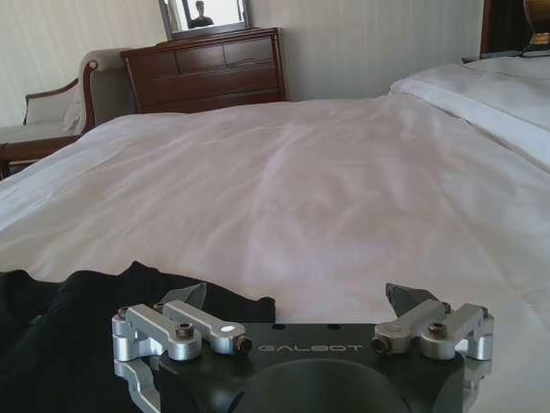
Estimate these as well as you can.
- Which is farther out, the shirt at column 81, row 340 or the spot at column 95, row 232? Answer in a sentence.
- I'd go with the spot at column 95, row 232.
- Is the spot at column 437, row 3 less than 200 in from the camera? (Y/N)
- Y
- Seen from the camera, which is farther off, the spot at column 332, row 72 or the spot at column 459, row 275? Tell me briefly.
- The spot at column 332, row 72, I'd say.
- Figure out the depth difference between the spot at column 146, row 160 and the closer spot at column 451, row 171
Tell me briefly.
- Estimated 10.6 in.
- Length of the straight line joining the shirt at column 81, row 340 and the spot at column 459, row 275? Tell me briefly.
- Looks like 13.8 in.
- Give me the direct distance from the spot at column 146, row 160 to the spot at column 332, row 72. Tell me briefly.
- Roughly 104.0 in in a straight line.
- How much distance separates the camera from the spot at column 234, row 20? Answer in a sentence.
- The camera is 118.8 in from the spot at column 234, row 20.
